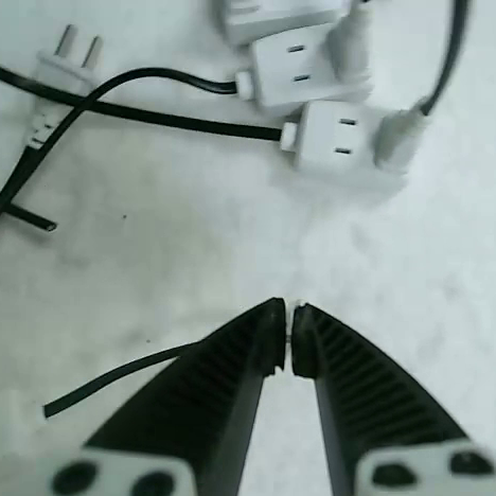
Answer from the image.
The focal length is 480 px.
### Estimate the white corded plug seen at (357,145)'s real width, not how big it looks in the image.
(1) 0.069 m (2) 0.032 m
2

